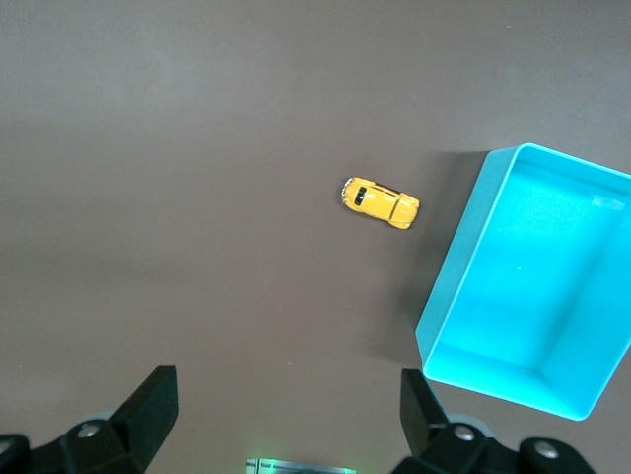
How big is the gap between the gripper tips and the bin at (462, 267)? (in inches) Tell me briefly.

The distance separating the bin at (462, 267) from the fingertips is 13.3 inches.

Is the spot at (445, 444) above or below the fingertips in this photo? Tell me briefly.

The spot at (445, 444) appears below the fingertips in the photo.

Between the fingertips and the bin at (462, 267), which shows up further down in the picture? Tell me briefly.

The fingertips are further down in the picture.

